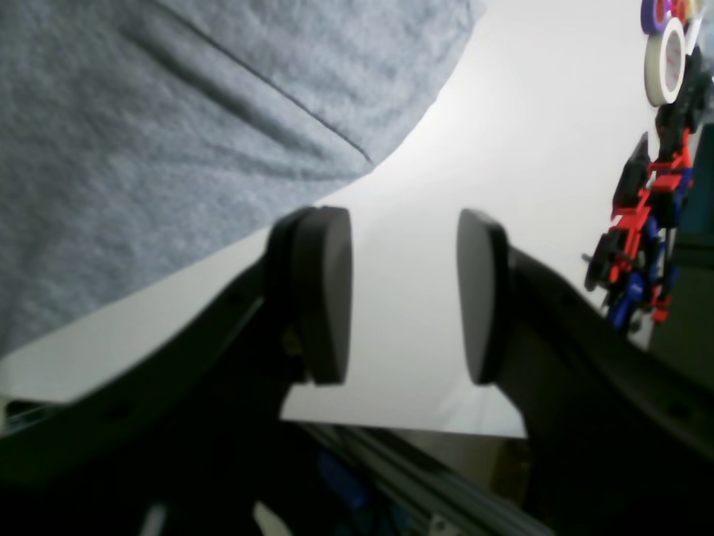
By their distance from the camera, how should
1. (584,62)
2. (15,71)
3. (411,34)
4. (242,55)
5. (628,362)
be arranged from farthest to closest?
1. (584,62)
2. (411,34)
3. (242,55)
4. (15,71)
5. (628,362)

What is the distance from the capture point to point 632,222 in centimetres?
52.9

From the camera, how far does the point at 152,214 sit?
0.19 metres

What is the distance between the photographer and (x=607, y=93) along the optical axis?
1.613 feet

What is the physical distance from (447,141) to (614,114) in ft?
1.17

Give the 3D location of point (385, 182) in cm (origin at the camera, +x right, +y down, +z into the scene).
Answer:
(2.1, -5.9, 28.2)

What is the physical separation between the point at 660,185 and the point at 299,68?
1.850 feet

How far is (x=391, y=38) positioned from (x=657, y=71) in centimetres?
51.8

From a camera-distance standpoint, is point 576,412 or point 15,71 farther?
point 15,71

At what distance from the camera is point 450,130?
12.44 inches

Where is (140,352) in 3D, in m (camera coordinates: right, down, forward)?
(-0.097, 0.038, 0.197)

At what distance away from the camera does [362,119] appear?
259mm

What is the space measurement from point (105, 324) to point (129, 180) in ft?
0.20

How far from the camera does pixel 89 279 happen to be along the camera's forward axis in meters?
0.18

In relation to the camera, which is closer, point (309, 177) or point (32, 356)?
point (32, 356)

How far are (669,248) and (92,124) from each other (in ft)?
2.51

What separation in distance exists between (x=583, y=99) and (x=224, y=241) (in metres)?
0.45

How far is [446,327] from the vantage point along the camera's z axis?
0.35 meters

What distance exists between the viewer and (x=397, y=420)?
327mm

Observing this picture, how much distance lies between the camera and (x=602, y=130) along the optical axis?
0.50 m

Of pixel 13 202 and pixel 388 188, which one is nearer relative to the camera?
pixel 13 202

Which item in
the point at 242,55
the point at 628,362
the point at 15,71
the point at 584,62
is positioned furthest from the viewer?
the point at 584,62

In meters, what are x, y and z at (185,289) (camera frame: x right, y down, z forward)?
(-0.079, 0.010, 0.202)
